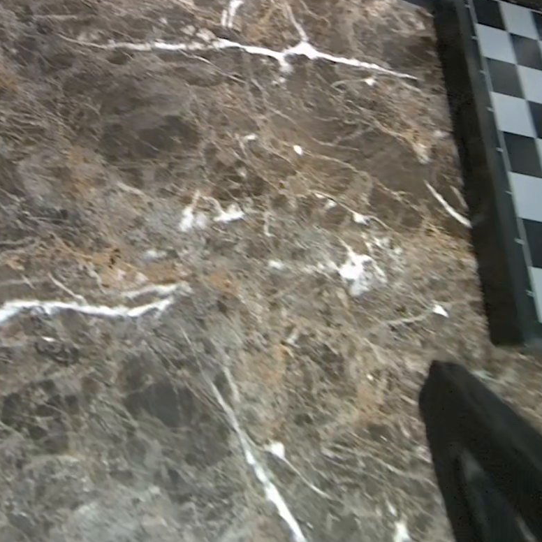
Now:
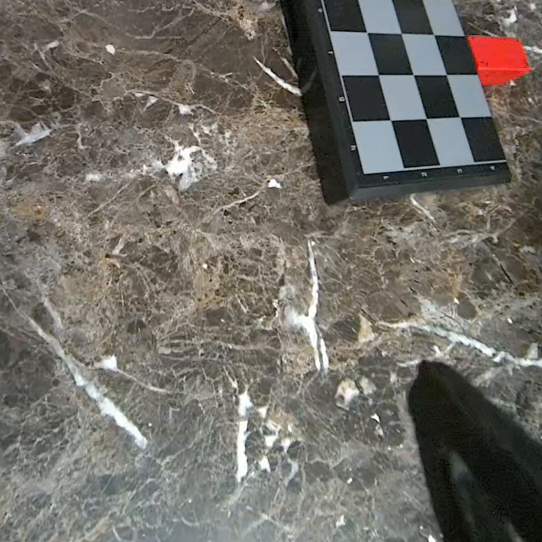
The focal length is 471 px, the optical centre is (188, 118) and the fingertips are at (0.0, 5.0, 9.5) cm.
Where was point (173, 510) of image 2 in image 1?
out of view
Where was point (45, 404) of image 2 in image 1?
[218, 471]
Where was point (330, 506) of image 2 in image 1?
out of view
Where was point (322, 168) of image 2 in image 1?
[489, 306]
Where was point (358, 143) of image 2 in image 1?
[535, 290]
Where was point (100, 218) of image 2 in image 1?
[279, 305]
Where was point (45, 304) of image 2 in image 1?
[226, 375]
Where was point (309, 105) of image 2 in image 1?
[478, 238]
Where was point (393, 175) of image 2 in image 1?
out of view
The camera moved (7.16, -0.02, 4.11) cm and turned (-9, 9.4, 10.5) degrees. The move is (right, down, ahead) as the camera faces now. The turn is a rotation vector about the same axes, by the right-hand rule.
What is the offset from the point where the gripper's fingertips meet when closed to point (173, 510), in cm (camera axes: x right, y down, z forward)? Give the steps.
In image 1: out of view, so can't triangulate
Estimated depth ≈ 23.3 cm
Right of the camera ≈ -0.7 cm
Down from the camera ≈ 18.2 cm
Offset = (right, down, depth) − fingertips = (-0.7, 18.2, 23.3) − (0.0, 5.0, 9.5) = (-0.7, 13.2, 13.8) cm
Would closing now pinch that exact spot? no
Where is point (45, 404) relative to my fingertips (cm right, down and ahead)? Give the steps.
In image 1: (218, 471)
Lens distortion: small
Corrected for the turn = (218, 471) rotated by (9, -9.4, -10.5) degrees = (193, 362)
Disparity in x = 193 − 45 = 148 px
Pixels from centre = 193 − 188 = 5 px
Depth = (focal length × move right − pixels from centre × move ahead) ÷ disparity = (471 × 7.16 − 5 × 4.11) ÷ 148 = (3372.36 − 20.55) ÷ 148 = 3351.81 ÷ 148 = 22.6 cm
Right of the camera ≈ -6.9 cm
Down from the camera ≈ 12.8 cm
Offset = (right, down, depth) − fingertips = (-6.9, 12.8, 22.6) − (0.0, 5.0, 9.5) = (-6.9, 7.8, 13.1) cm
Would closing now pinch that exact spot? no
